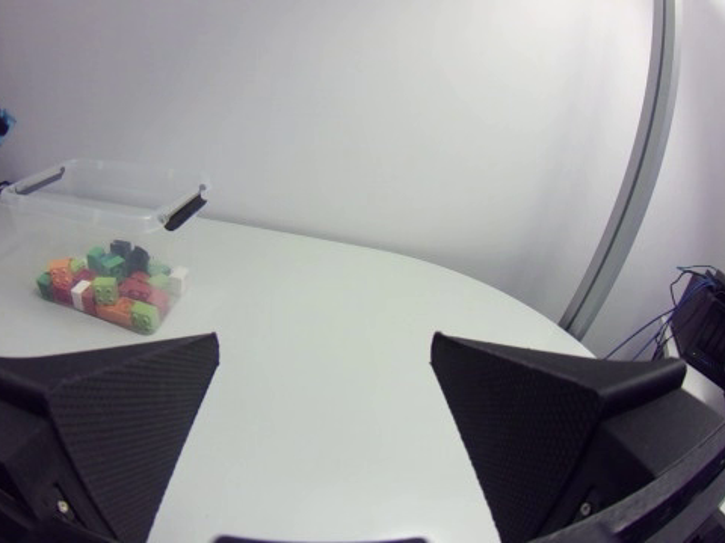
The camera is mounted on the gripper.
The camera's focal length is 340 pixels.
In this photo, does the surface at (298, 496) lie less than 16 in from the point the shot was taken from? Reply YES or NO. YES
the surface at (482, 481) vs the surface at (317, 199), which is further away the surface at (317, 199)
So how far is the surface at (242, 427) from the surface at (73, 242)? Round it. 12 in
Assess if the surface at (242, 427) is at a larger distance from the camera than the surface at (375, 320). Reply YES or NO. NO
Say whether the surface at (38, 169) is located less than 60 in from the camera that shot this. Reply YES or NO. YES
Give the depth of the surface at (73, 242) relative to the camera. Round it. 12 in
